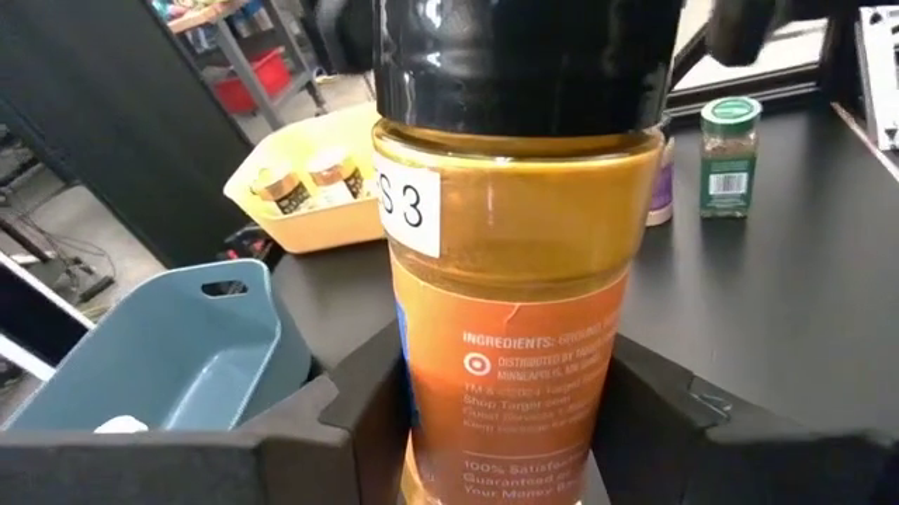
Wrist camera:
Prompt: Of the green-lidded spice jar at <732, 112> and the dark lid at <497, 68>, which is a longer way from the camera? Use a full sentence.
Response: Between the dark lid at <497, 68> and the green-lidded spice jar at <732, 112>, the one that lies farther from the camera is the green-lidded spice jar.

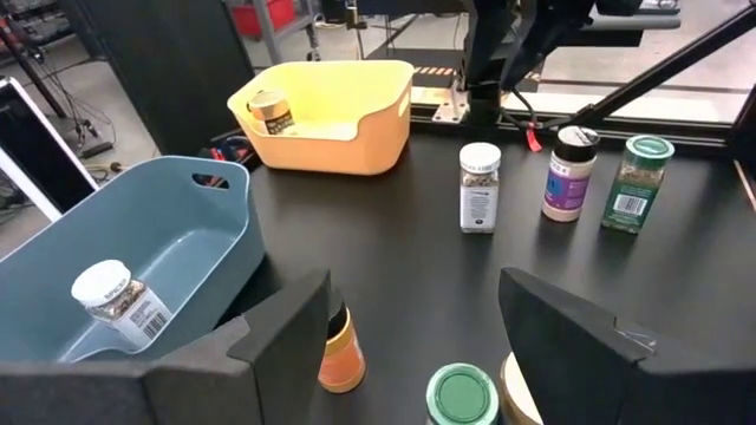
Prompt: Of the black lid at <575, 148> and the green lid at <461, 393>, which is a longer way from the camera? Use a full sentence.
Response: Between the green lid at <461, 393> and the black lid at <575, 148>, the one that lies farther from the camera is the black lid.

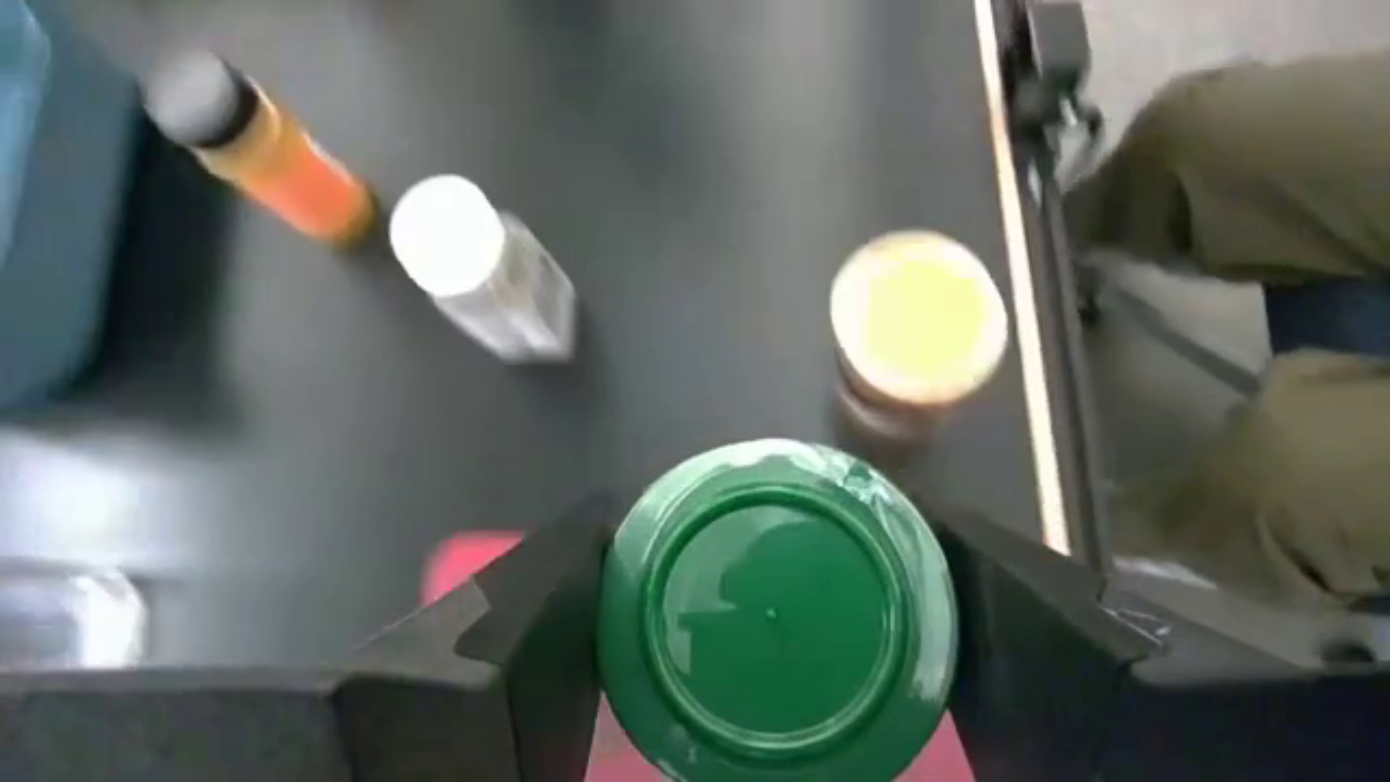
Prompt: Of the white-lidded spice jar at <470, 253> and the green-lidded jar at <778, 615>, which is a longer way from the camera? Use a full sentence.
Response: Between the green-lidded jar at <778, 615> and the white-lidded spice jar at <470, 253>, the one that lies farther from the camera is the white-lidded spice jar.

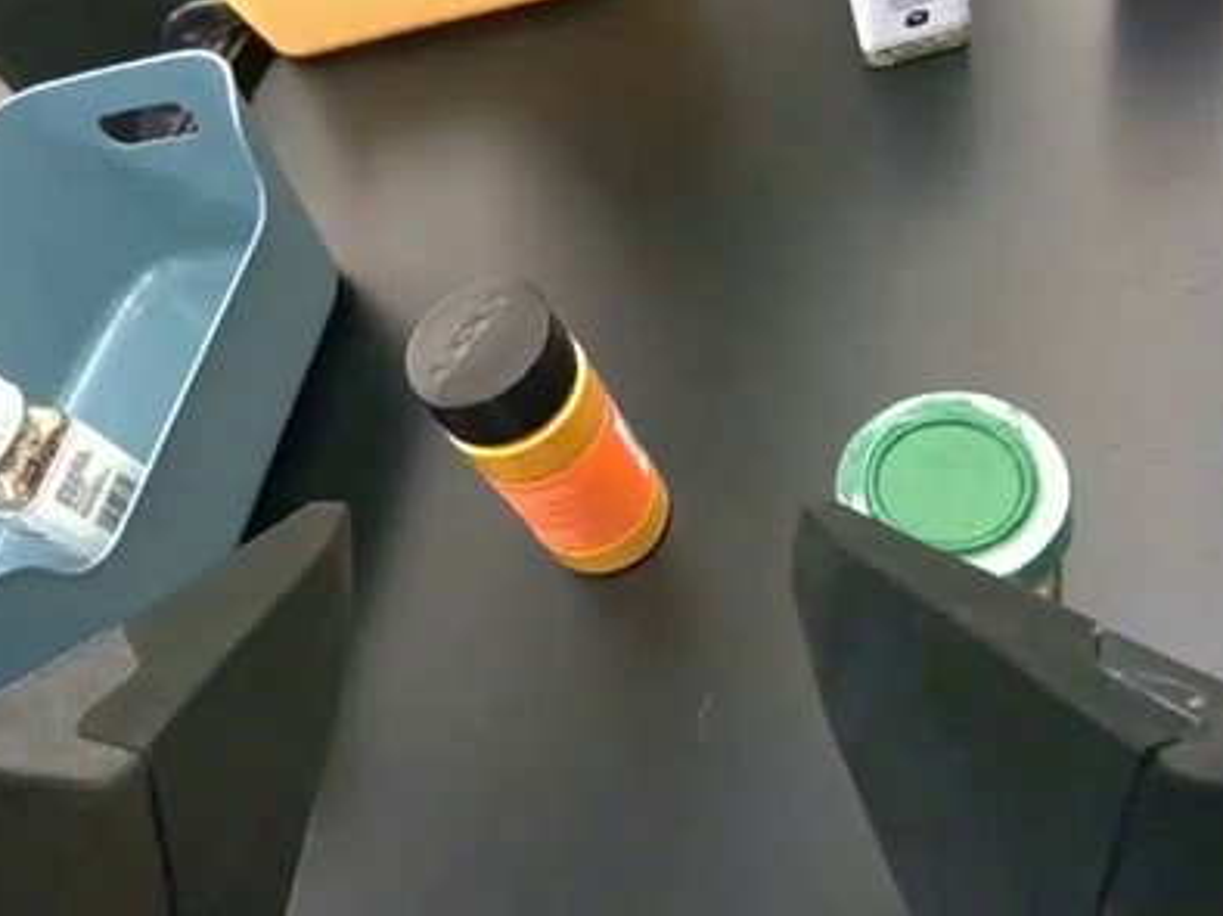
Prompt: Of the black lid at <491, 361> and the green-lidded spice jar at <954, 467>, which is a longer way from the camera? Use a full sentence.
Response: Between the green-lidded spice jar at <954, 467> and the black lid at <491, 361>, the one that lies farther from the camera is the black lid.

